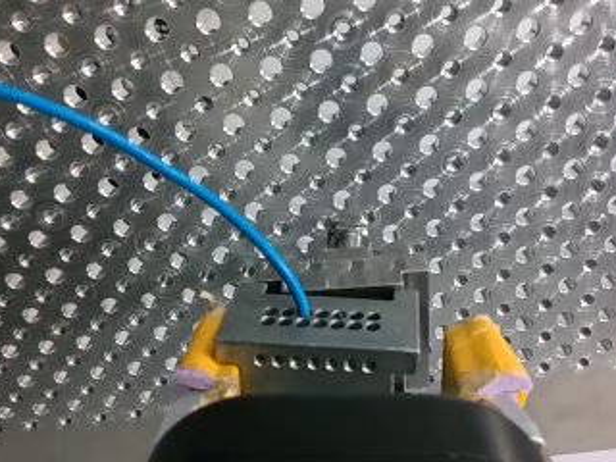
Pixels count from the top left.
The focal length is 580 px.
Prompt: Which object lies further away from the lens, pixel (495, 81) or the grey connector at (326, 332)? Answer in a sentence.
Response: Between pixel (495, 81) and the grey connector at (326, 332), the object deeper in the scene is pixel (495, 81).

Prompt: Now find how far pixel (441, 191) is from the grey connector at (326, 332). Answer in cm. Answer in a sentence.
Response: A straight line from the grey connector at (326, 332) to pixel (441, 191) would be 14.3 cm long.

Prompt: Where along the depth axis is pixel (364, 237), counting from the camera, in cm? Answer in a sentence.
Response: In camera coordinates, pixel (364, 237) has a depth of 25.7 cm.

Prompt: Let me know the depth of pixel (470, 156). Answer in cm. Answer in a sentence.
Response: Along the camera's viewing axis, pixel (470, 156) is 23.9 cm out.

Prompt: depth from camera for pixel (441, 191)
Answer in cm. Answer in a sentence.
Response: Pixel (441, 191) appears at a camera distance of 24.6 cm.

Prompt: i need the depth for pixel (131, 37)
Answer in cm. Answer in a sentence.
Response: In this image, the depth of pixel (131, 37) is roughly 22.6 cm.

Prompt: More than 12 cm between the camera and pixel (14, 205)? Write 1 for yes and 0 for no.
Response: 1

